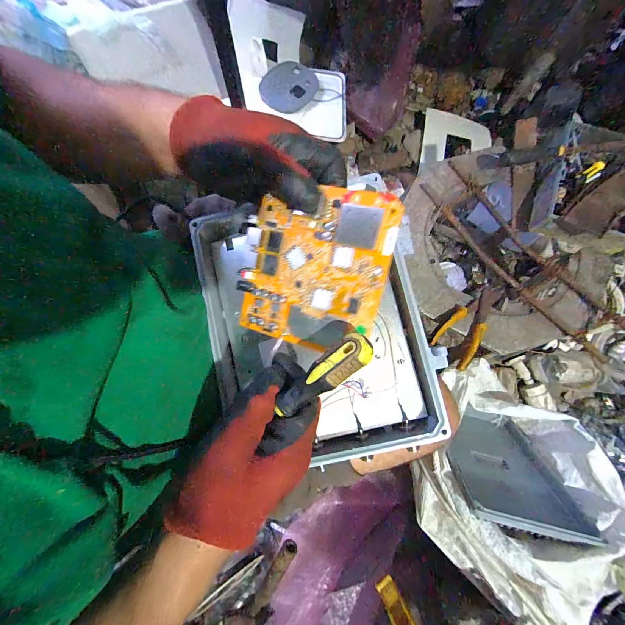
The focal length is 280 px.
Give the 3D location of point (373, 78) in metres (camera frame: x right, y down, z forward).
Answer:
(0.201, -0.774, 0.934)

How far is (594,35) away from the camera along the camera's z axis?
0.768 meters

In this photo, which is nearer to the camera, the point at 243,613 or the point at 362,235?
the point at 362,235

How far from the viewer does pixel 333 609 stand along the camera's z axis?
19.47 inches

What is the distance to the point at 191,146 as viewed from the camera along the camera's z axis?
21.8 centimetres

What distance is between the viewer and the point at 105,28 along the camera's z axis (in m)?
0.634

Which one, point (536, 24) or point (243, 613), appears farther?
point (536, 24)

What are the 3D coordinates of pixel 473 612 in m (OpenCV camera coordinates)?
(0.279, 0.520, 0.489)

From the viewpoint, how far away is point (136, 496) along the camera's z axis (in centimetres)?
20.0

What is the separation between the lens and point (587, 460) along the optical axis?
0.502 metres

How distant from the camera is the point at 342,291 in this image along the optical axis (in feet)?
0.754

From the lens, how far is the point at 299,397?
0.684ft

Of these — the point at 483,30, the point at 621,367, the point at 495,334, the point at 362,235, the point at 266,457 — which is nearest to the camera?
the point at 266,457

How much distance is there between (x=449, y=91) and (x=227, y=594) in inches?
67.74

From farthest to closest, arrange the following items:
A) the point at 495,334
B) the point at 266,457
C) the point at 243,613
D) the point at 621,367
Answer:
the point at 621,367 > the point at 243,613 > the point at 495,334 > the point at 266,457

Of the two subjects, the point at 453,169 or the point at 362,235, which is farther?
the point at 453,169

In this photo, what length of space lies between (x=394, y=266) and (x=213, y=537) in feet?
0.892

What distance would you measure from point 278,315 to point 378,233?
0.359ft

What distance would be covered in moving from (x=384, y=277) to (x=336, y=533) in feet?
2.260

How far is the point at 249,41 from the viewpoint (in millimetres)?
808

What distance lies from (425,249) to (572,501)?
19.91 inches

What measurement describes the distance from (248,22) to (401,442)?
107.1 centimetres

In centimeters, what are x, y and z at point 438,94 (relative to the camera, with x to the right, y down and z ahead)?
(48.6, -83.8, 108.6)
